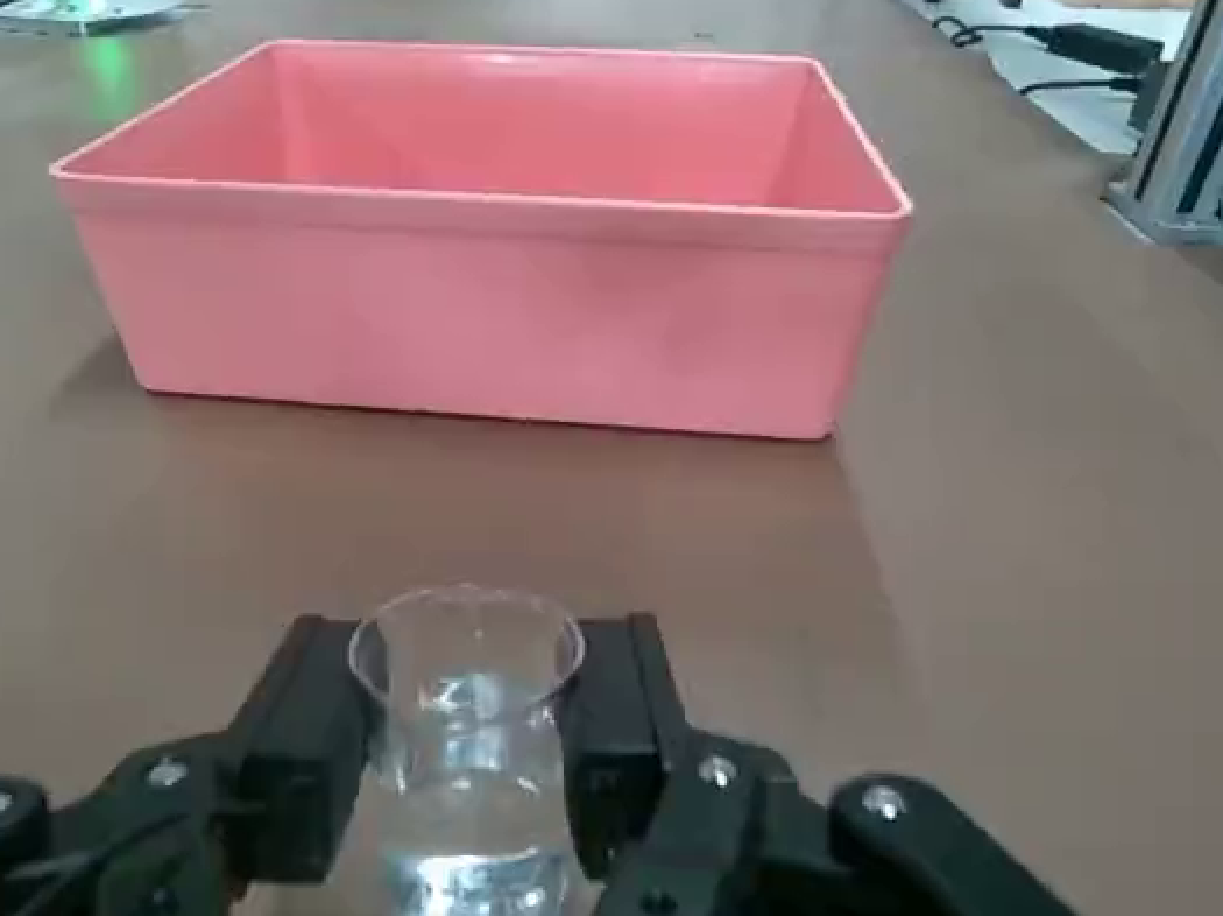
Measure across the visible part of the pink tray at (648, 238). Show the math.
Real size ≈ 30.4 cm
Opposite edges: (64, 196), (891, 255)
Apparent size = √((891 − 64)² + (255 − 196)²) = 829 px
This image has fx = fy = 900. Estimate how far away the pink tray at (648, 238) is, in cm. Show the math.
Distance = focal length × real size ÷ apparent size = 900 × 30.4 ÷ 829 = 33.0 cm
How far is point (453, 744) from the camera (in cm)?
12.6
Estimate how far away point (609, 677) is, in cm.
12.9
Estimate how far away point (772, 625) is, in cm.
28.5
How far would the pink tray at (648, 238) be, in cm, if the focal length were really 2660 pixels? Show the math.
Distance = focal length × real size ÷ apparent size = 2660 × 30.4 ÷ 829 = 97.5 cm
